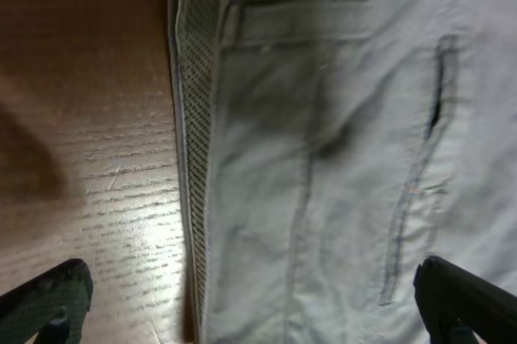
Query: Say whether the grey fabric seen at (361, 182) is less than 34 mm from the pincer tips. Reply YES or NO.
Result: NO
